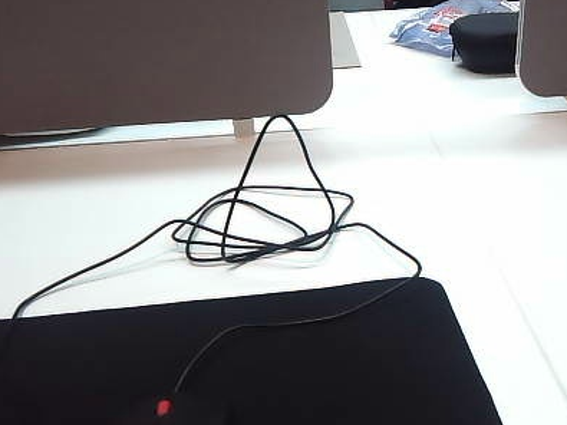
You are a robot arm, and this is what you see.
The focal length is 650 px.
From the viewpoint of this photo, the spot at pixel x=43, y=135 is 78 cm away.
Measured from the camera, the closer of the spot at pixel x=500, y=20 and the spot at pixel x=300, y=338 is the spot at pixel x=300, y=338.
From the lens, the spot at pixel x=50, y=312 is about 44 cm away.
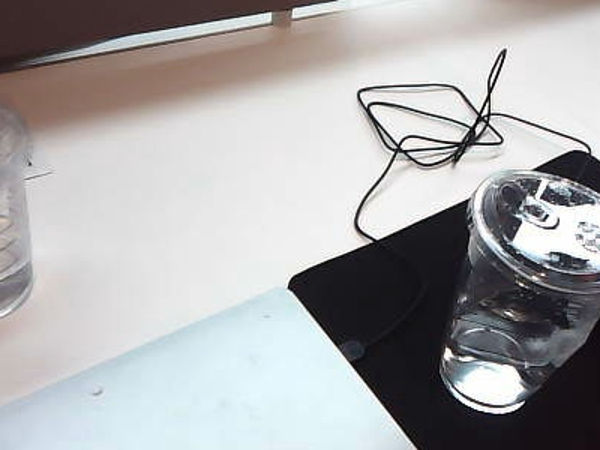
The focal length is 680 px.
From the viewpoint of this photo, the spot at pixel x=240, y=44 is 76 cm away.
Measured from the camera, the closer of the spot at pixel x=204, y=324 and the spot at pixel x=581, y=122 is the spot at pixel x=204, y=324.
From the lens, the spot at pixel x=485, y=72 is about 77 cm away.
